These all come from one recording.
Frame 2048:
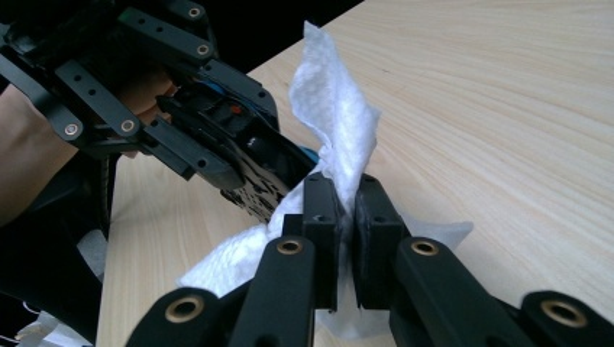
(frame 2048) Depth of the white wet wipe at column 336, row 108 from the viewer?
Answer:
The depth is 4.2 inches.
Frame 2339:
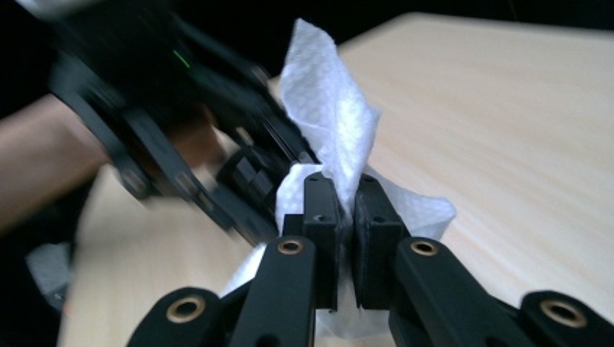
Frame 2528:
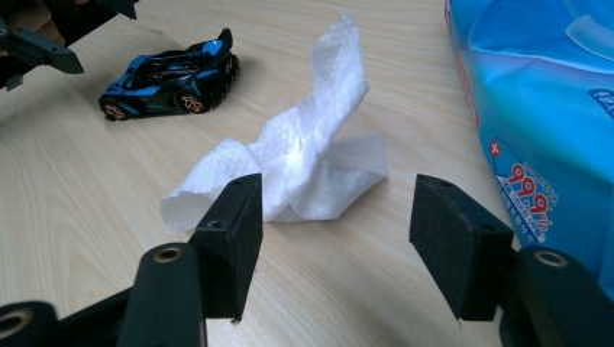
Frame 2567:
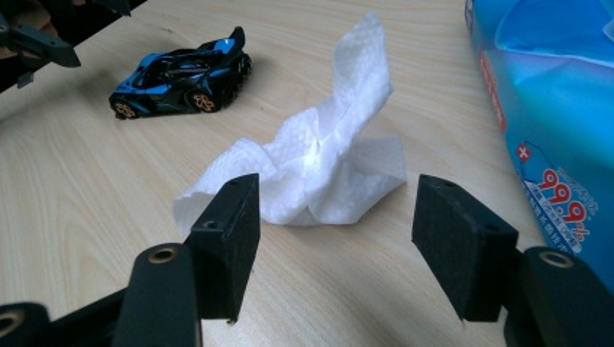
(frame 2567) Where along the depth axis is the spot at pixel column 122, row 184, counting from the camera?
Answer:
Around 9.1 inches.
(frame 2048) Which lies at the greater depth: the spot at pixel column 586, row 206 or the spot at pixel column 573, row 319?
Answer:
The spot at pixel column 586, row 206 sits farther back.
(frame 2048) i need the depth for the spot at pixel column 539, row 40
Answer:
Looks like 10.7 inches.
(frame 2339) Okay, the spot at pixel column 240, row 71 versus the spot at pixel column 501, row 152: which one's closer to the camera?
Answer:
That's the spot at pixel column 240, row 71.
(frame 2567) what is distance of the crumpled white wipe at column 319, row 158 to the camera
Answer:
Maybe 5.3 inches.
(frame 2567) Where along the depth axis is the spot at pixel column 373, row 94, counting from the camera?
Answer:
About 4.9 inches.
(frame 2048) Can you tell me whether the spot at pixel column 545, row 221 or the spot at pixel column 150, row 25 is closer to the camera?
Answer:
I'd say the spot at pixel column 150, row 25.
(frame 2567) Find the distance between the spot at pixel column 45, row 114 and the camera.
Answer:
Around 14.2 inches.
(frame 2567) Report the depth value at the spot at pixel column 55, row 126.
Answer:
About 13.0 inches.
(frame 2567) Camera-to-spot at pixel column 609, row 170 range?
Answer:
The camera is 3.5 inches from the spot at pixel column 609, row 170.
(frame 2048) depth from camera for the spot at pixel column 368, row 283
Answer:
I'd say 3.0 inches.
